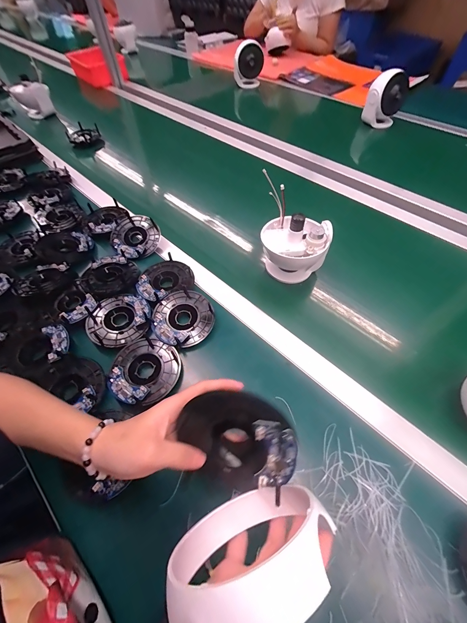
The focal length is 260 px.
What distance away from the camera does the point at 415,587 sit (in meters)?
0.27

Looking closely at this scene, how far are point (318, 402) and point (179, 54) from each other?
6.886ft

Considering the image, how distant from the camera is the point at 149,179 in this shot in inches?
53.23

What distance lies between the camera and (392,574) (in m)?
0.28

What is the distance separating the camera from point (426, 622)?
0.26 metres

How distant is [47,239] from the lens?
537 millimetres

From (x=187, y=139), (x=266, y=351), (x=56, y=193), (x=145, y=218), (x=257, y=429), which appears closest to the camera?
(x=257, y=429)

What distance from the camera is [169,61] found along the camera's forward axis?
1.59 meters

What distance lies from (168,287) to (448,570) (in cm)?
51.2

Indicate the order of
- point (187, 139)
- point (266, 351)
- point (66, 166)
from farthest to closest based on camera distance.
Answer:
point (187, 139) > point (66, 166) > point (266, 351)

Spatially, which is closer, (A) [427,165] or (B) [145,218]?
(B) [145,218]

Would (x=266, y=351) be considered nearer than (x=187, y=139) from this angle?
Yes

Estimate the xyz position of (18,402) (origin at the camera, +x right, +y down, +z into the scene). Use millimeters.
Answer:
(-217, 91, 263)

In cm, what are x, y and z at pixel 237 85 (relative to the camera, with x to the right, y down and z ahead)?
(1.6, -92.3, 106.9)

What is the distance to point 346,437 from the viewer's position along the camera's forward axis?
0.35m

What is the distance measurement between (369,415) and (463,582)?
0.566 ft

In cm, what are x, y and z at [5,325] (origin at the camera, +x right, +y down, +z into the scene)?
(-38.2, 2.3, 43.8)

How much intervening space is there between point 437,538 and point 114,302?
0.54m

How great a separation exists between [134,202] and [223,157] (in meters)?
0.50

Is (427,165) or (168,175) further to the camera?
(168,175)

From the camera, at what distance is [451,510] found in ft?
0.98

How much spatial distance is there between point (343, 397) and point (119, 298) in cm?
40.1

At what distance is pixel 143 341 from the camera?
41.4 centimetres
